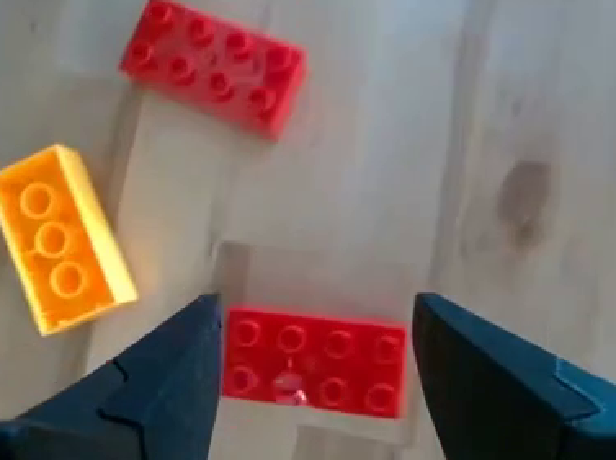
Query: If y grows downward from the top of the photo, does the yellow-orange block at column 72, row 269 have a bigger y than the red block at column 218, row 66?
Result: Yes
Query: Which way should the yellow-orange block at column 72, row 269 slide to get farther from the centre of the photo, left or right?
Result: Left
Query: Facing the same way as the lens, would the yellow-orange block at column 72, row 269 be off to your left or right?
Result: Left
